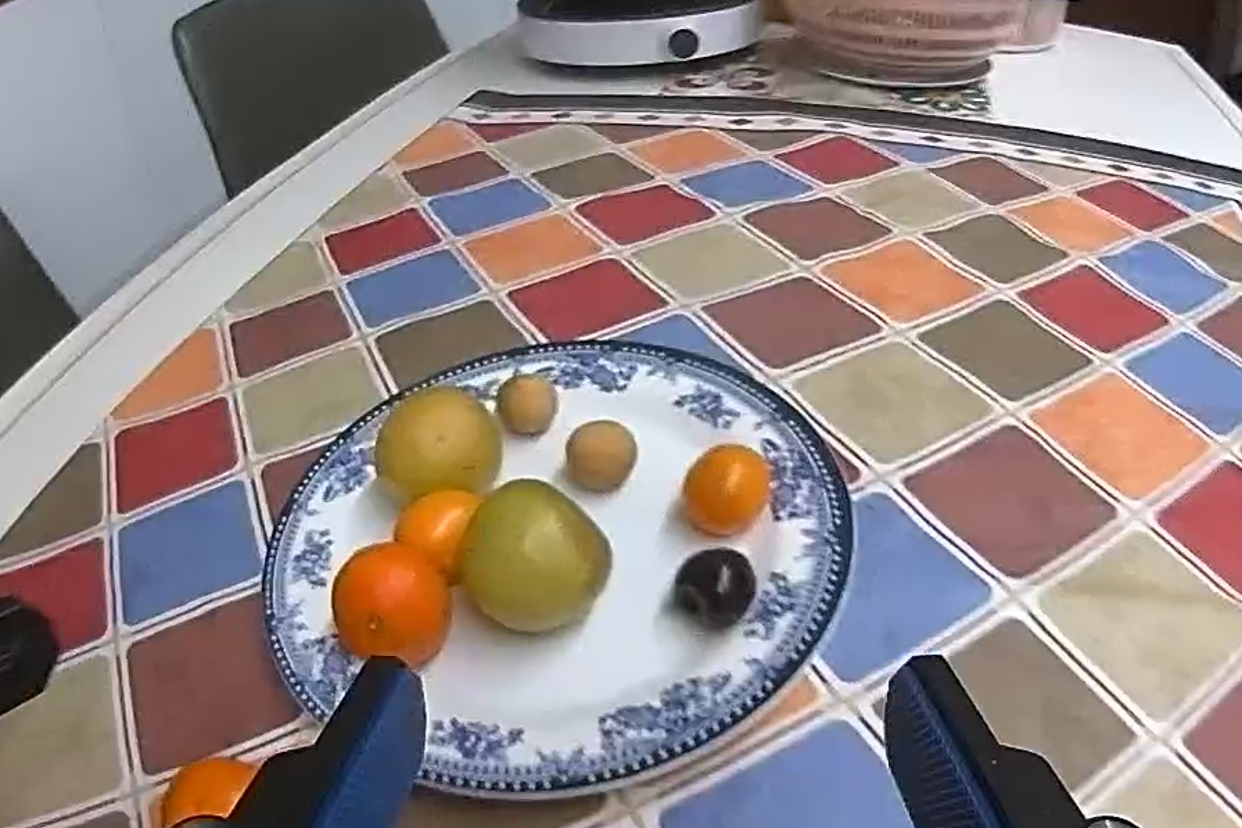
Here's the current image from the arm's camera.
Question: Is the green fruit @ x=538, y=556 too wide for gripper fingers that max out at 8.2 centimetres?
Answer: Nope.

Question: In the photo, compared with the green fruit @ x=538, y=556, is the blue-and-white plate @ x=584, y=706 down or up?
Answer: down

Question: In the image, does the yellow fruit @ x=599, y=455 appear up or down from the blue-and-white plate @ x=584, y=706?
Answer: up

